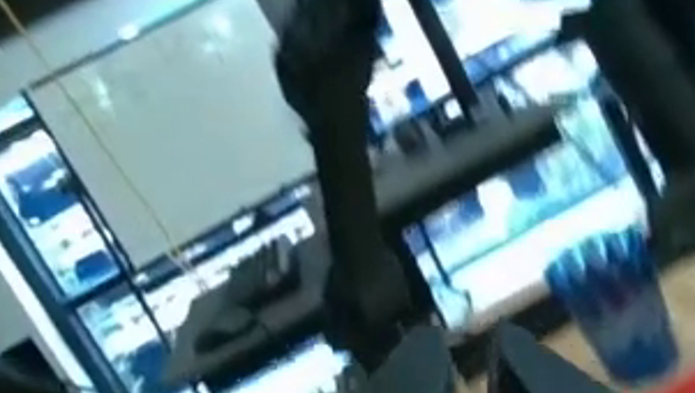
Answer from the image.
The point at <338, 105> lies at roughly 61 cm from the camera.
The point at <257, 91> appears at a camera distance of 332 cm.
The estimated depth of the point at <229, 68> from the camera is 330 cm.
